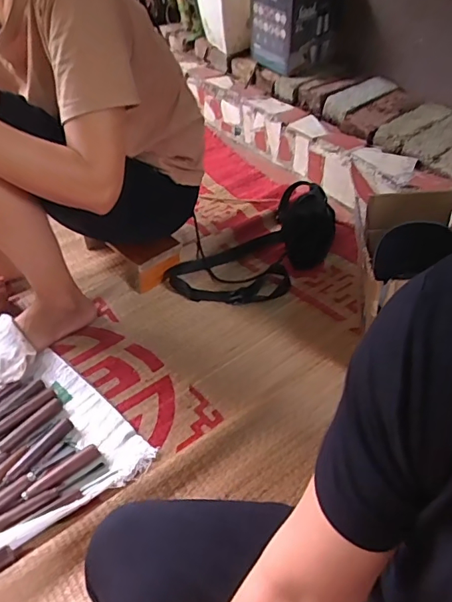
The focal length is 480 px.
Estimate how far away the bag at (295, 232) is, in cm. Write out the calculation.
Opposite edges: (175, 292), (333, 208)
Real size ≈ 37.7 cm
Size in pixels = √((333 − 175)² + (292 − 208)²) = 179 px
Distance from the camera = focal length × real size ÷ size in pixels = 480 × 37.7 ÷ 179 = 101.1 cm
